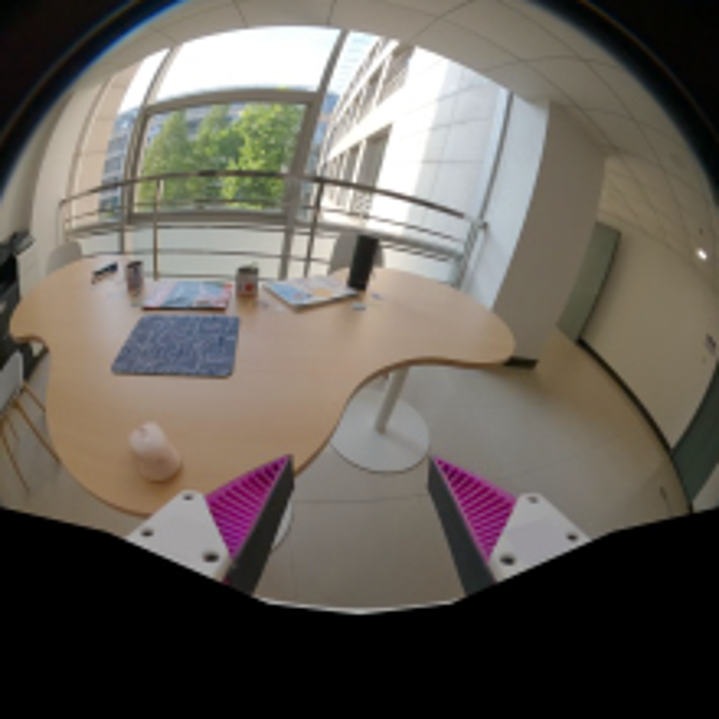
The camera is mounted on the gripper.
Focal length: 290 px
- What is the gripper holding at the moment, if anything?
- Nothing
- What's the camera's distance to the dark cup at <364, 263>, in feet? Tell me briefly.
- It's about 3.3 feet away.
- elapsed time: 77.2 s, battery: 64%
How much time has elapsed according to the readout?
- The elapsed time is 77.2 s.
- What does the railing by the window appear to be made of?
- The railing looks like it is made of metal.
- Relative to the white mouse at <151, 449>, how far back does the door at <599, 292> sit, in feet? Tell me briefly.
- 9.9 feet more distance.
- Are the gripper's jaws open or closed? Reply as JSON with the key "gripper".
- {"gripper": "open"}
